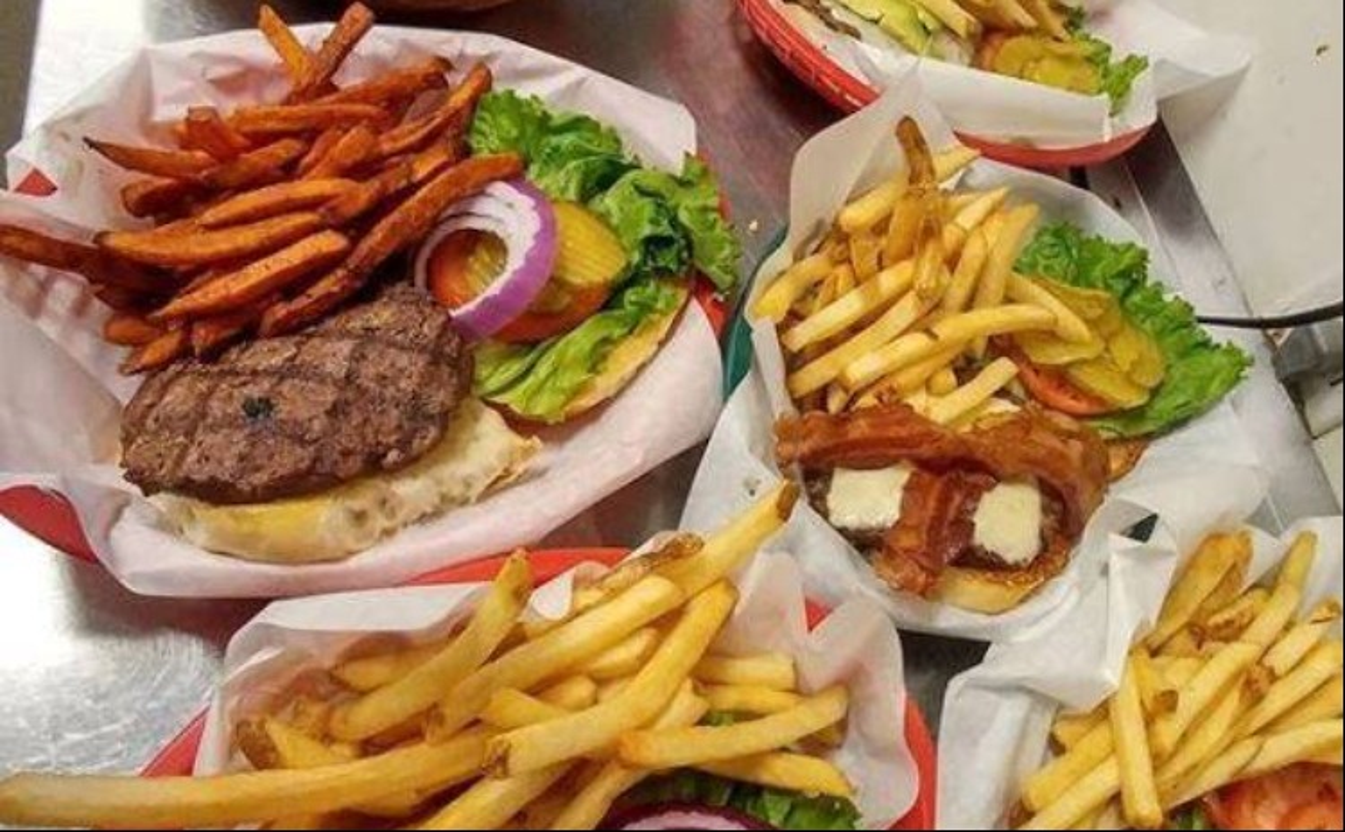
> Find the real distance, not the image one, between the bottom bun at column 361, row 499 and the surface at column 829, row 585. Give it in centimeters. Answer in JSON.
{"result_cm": 14.4}
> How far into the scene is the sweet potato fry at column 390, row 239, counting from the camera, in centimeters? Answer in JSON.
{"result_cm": 76.9}
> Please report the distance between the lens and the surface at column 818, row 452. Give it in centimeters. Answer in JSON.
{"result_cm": 75.0}
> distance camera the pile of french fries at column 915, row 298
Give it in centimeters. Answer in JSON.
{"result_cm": 76.3}
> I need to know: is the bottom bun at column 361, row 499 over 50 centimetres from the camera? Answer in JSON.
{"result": true}
